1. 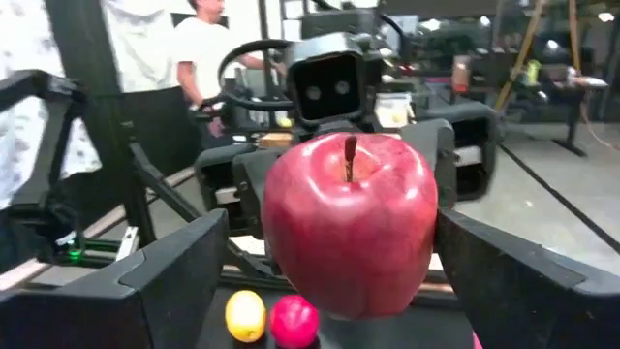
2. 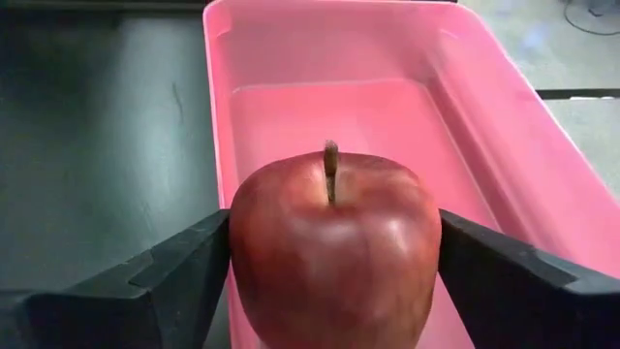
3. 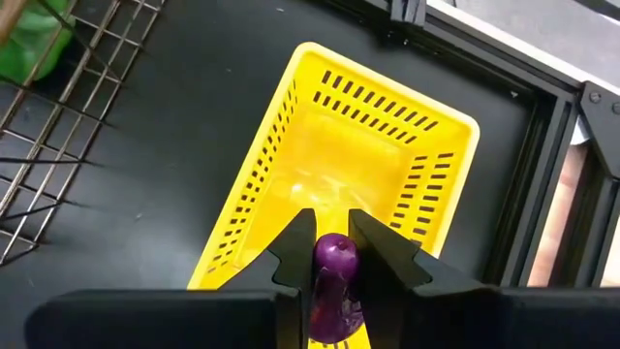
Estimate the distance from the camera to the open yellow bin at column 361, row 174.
0.223 metres

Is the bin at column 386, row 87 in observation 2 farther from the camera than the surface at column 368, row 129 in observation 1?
Yes

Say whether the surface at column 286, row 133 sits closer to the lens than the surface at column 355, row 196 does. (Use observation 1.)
No

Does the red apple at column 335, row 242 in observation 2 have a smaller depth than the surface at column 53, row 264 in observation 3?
Yes

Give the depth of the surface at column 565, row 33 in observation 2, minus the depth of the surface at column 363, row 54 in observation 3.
1.769 metres

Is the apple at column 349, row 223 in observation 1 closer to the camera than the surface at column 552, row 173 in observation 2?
Yes

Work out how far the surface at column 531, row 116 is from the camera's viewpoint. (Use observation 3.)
0.247 metres

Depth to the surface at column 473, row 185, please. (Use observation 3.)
0.237 metres

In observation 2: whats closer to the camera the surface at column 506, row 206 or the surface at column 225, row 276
The surface at column 225, row 276

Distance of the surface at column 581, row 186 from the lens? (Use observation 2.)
0.168 metres

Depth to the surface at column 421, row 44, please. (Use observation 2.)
0.249 metres

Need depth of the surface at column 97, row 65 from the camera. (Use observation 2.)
0.228 metres

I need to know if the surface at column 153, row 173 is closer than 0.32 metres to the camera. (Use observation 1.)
No

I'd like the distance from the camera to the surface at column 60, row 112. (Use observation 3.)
0.206 metres

